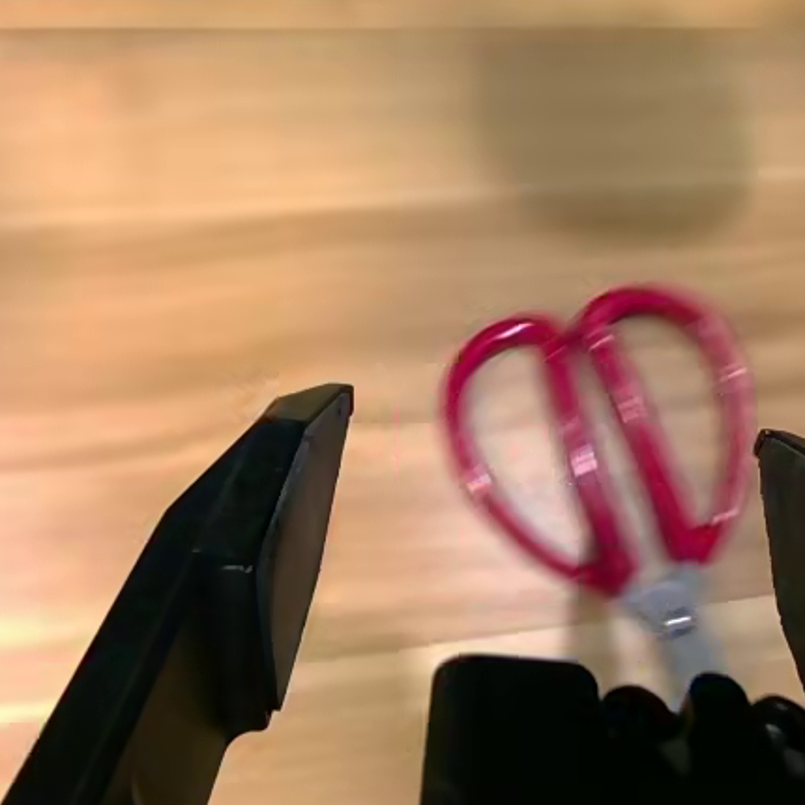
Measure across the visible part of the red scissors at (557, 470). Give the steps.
True span ≈ 8.8 cm
Opposite edges: (453, 454), (742, 499)
Span in pixels = √((742 − 453)² + (499 − 454)²) = 292 px
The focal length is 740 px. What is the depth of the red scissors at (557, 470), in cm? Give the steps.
Distance from the camera = focal length × true span / span in pixels = 740 × 8.8 / 292 = 22.3 cm
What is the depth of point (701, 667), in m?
0.204
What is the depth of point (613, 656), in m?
0.208
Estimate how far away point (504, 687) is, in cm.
6.4
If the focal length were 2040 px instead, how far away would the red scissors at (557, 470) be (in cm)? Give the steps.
Distance from the camera = focal length × true span / span in pixels = 2040 × 8.8 / 292 = 61.5 cm
